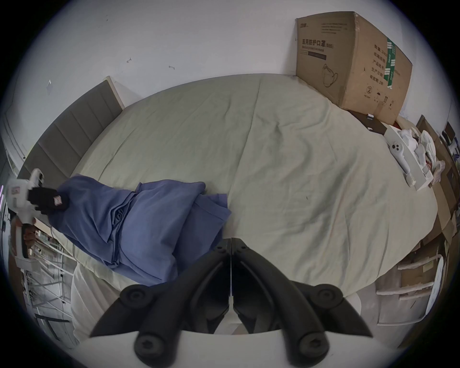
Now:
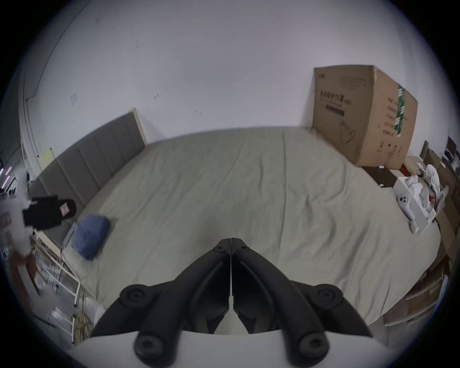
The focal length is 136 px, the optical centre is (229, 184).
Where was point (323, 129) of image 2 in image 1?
[306, 75]
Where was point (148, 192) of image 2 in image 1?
[119, 144]
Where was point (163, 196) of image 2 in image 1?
[131, 142]
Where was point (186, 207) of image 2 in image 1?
[148, 146]
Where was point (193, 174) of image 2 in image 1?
[161, 118]
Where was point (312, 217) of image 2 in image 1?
[281, 141]
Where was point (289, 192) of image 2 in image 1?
[256, 119]
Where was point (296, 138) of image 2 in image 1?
[274, 81]
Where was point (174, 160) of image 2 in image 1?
[146, 112]
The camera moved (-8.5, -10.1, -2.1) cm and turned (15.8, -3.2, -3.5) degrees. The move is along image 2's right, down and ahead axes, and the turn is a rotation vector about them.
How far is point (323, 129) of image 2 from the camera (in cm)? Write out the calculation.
In image 1: (306, 75)
Lens distortion: too large to triangulate
Depth by eye ~ 75.5 cm
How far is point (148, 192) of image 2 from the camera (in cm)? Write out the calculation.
In image 1: (119, 144)
Lens distortion: too large to triangulate
Depth by eye ~ 50.4 cm
